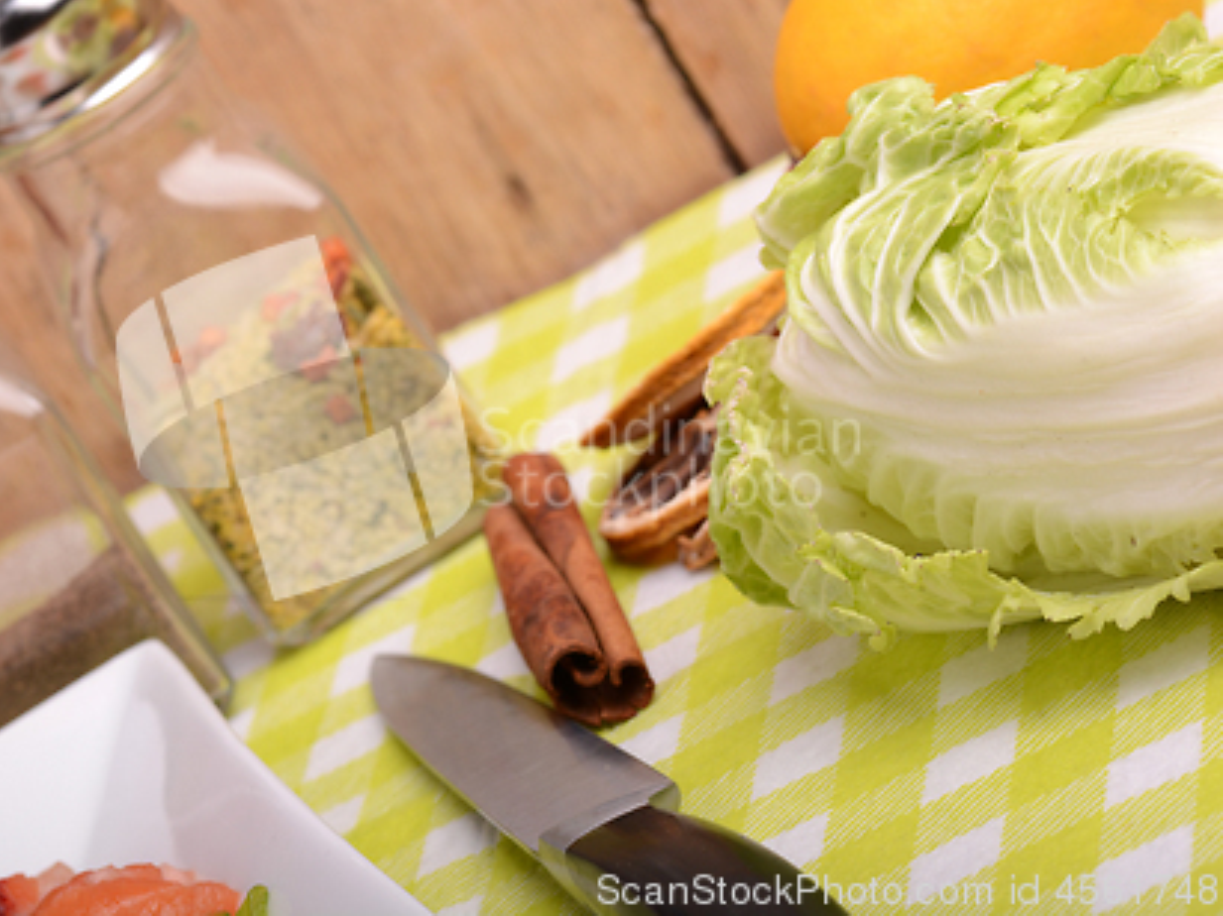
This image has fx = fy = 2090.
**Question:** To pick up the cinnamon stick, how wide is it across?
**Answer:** From the image, the width of the cinnamon stick is estimated at 18 millimeters.

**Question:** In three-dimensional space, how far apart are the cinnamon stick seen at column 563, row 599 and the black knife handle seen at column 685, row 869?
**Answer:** Going straight from the cinnamon stick seen at column 563, row 599 to the black knife handle seen at column 685, row 869 covers 91 millimeters.

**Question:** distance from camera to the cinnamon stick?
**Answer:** The distance from the camera to the cinnamon stick is 361 millimeters.

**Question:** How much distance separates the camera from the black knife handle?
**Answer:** Measured from the camera, the black knife handle is 275 millimeters away.

